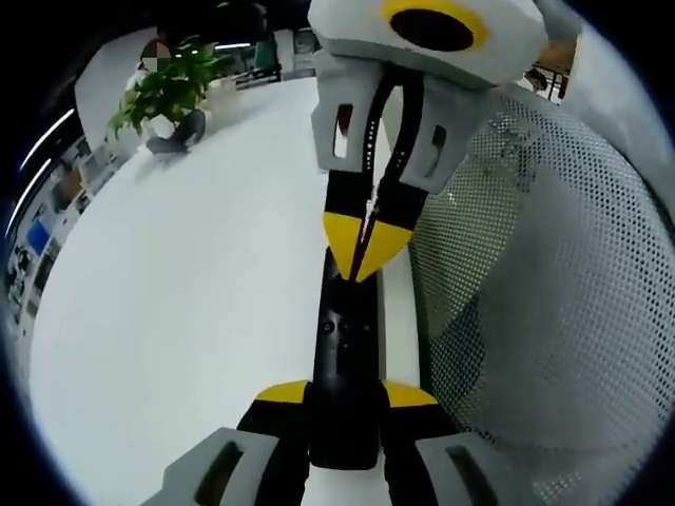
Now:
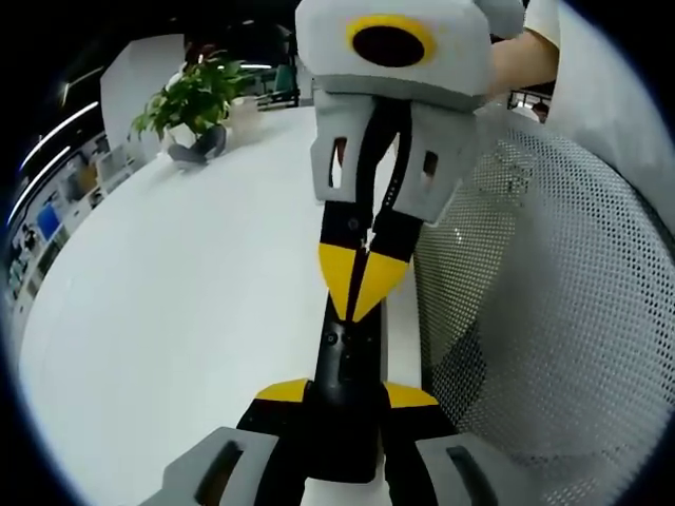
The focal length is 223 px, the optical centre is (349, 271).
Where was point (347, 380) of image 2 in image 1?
[345, 373]
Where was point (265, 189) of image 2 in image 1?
[249, 170]
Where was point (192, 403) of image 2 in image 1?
[199, 404]
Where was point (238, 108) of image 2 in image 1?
[216, 90]
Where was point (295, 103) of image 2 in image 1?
[278, 78]
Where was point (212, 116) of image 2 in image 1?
[189, 102]
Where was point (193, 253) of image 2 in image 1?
[182, 248]
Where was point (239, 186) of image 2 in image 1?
[223, 170]
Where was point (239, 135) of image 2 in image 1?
[219, 118]
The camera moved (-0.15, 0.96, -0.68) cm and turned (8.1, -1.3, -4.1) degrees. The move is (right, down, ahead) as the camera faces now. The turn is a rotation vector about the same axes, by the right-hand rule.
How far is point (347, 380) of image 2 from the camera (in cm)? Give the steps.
In image 1: (345, 373)
Lens distortion: too large to triangulate
Depth by eye ≈ 11.3 cm
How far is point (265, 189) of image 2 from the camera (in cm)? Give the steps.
In image 1: (249, 170)
Lens distortion: too large to triangulate
Depth by eye ≈ 30.0 cm
